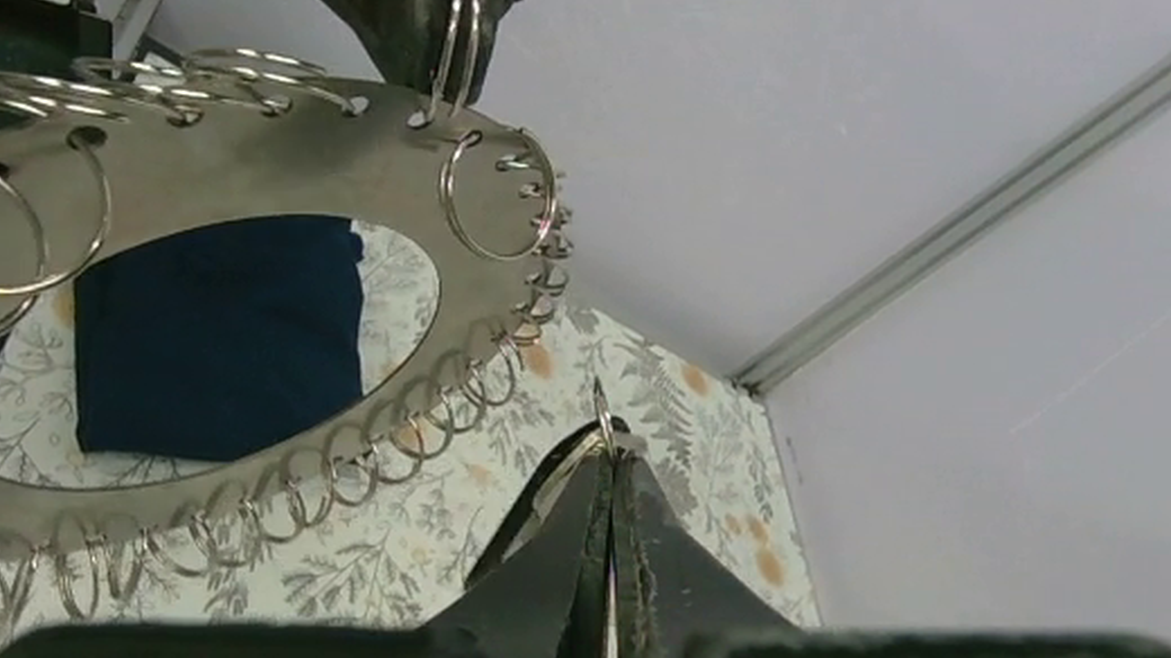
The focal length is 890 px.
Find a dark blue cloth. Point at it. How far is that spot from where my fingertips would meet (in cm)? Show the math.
Where the fingertips would meet: at (616, 476), depth: about 14.9 cm
Dark blue cloth: at (215, 332), depth: about 50.8 cm
Forward = object depth - fingertip depth = 50.8 - 14.9 = 35.9 cm
Right of the fingertips: about -23.4 cm
Down from the fingertips: about -3.8 cm
Distance = sqrt(forward^2 + right^2 + down^2) = sqrt(35.9^2 + (-23.4)^2 + (-3.8)^2) = 43.0 cm
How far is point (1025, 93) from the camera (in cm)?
82.8
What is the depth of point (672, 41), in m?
0.76
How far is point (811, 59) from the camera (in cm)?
78.3
